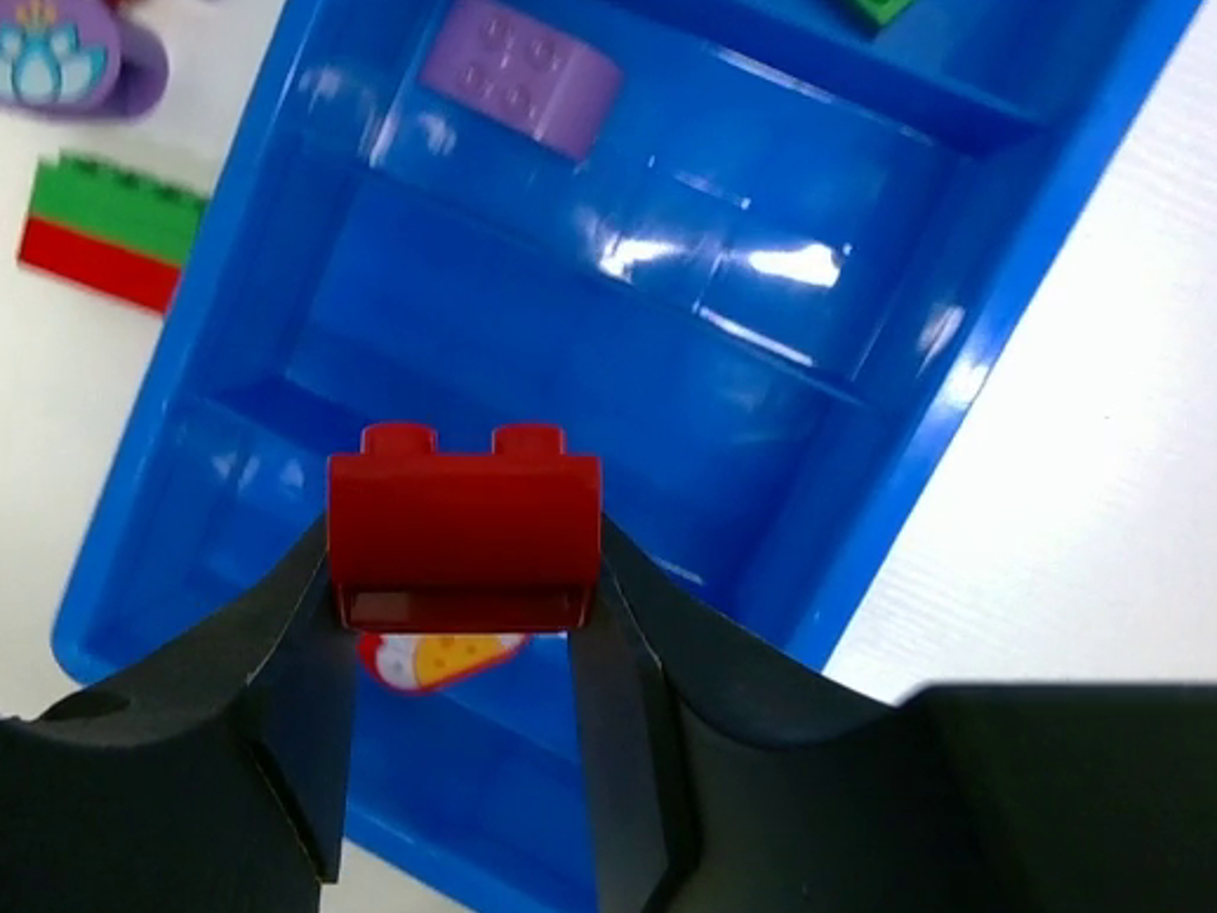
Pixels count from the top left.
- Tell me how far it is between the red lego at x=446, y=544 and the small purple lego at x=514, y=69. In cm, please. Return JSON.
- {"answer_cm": 21.4}
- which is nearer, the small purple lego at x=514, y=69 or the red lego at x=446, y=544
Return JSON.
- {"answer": "red lego"}
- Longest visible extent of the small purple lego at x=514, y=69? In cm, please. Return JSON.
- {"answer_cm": 5.9}
